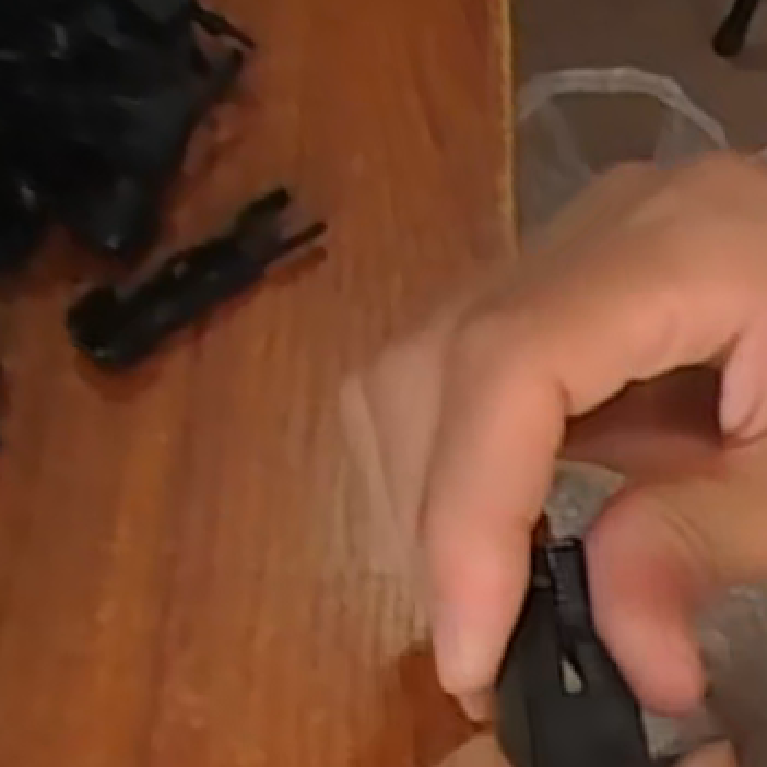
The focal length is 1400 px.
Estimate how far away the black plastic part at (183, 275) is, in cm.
28.7
